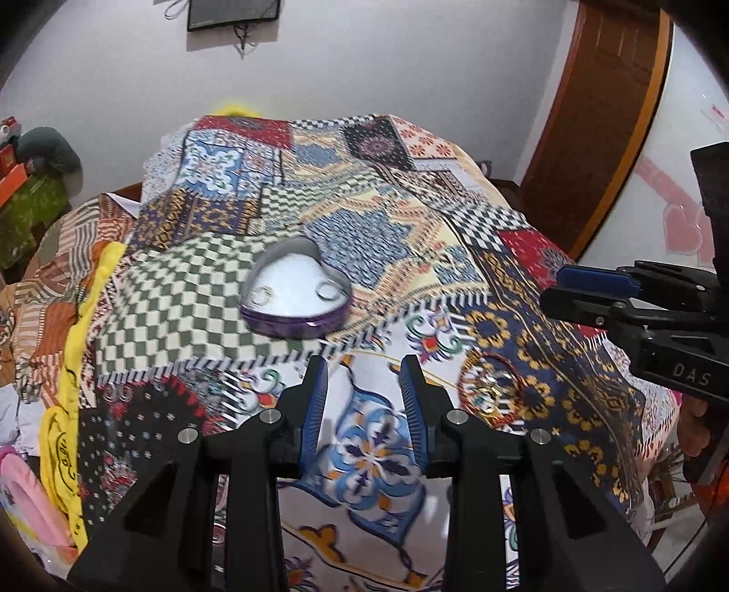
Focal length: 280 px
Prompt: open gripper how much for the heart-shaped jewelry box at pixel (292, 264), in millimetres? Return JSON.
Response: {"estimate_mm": 99}

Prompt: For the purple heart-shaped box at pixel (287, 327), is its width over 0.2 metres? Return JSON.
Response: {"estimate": false}

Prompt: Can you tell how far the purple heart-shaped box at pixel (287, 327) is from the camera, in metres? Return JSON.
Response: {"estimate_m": 0.230}

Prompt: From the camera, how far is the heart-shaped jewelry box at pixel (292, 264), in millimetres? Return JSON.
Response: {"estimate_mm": 268}

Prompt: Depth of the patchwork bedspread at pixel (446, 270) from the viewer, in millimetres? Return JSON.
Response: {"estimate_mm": 267}

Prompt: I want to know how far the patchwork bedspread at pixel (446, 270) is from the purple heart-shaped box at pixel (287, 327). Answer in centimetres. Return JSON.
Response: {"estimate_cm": 15.9}

